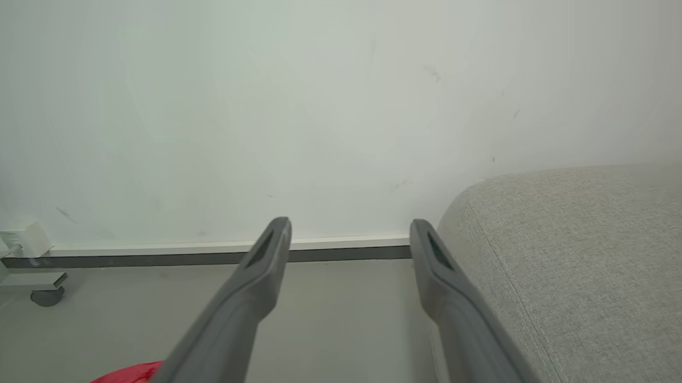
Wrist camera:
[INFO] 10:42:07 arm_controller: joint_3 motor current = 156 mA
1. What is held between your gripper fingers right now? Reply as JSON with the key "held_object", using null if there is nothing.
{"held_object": null}
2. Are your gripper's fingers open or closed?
They are open
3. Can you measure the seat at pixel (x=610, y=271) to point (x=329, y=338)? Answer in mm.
~492mm
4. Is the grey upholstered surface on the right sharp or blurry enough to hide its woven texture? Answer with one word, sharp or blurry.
Sharp
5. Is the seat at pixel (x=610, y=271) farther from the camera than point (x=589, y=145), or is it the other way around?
point (x=589, y=145)
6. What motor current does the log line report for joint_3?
156 mA
